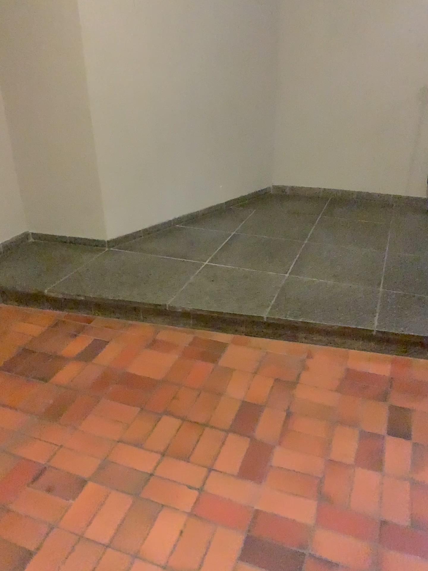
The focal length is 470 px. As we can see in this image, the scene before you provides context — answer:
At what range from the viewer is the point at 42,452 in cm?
188

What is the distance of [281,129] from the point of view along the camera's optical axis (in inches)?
168

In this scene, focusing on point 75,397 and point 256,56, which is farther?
point 256,56

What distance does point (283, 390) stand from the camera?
221 centimetres

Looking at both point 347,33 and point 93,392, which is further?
point 347,33

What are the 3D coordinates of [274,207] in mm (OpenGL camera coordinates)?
(535, 628, -4145)

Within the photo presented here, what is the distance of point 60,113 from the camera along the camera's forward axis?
9.90 ft

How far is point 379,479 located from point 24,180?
284 centimetres

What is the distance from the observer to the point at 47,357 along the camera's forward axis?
2453 millimetres

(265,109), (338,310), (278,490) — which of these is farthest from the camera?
(265,109)

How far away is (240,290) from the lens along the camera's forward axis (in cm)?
279

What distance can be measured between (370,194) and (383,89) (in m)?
0.89

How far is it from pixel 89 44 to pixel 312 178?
7.64ft

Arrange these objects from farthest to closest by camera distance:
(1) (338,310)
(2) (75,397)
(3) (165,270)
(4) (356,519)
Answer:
(3) (165,270) > (1) (338,310) > (2) (75,397) > (4) (356,519)

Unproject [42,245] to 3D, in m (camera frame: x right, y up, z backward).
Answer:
(-1.21, 0.24, -3.37)

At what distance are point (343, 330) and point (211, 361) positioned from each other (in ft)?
2.31

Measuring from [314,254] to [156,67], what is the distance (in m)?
1.66

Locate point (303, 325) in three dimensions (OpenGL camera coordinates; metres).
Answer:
(0.48, -0.24, -2.50)

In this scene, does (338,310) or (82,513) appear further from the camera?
(338,310)

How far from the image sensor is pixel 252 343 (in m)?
2.54

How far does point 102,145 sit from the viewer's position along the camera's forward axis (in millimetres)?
3090

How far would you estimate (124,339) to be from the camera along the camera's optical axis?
102 inches

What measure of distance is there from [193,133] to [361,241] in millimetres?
1495
